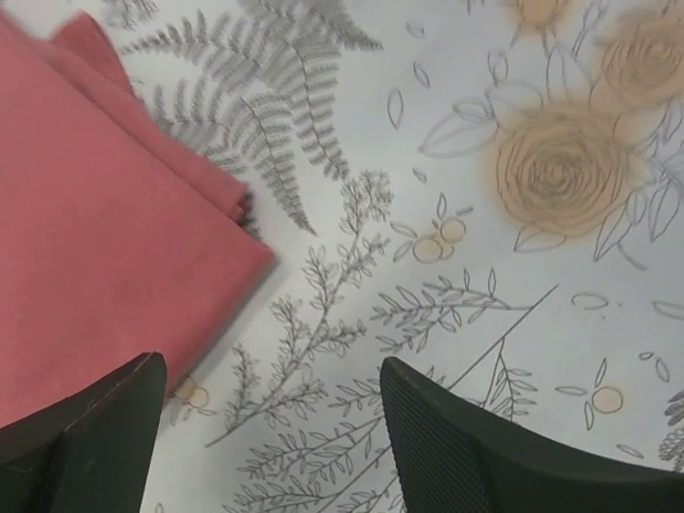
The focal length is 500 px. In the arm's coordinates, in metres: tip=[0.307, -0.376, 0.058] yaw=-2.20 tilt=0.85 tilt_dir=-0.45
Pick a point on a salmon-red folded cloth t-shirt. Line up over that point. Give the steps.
Salmon-red folded cloth t-shirt: at (14, 223)
Where the gripper would land: (289, 348)
Gap right in the picture ≈ -0.097 m
Gap up in the picture ≈ 0.045 m
Picture right, in the arm's axes = (cos(yaw), sin(yaw)) = (cos(-2.20), sin(-2.20)) = (-0.589, -0.808)
Picture up, in the arm's axes = (-sin(yaw), cos(yaw)) = (0.808, -0.589)
Move = gap right × picture right + gap up × picture up = -0.097 × (-0.589, -0.808) + 0.045 × (0.808, -0.589) = (0.093, 0.052) m
Target = tip + move = (0.307, -0.376) + (0.093, 0.052) = (0.400, -0.324) m
Length of the move = √(0.093² + 0.052²) = 0.107 m
Lined up before the move (within 0.02 m)? 0.107 ≥ 0.02, so no
